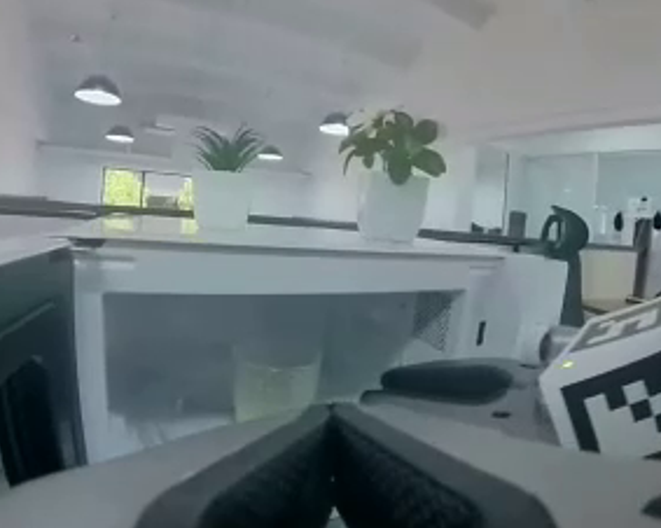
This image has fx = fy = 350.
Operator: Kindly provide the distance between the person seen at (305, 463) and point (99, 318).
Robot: not found
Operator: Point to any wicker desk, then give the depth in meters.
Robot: not in the image
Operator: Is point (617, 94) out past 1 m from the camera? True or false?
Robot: true
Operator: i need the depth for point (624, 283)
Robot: 1.88 m
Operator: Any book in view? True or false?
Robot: false
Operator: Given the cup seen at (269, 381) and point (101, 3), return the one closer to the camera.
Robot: the cup seen at (269, 381)
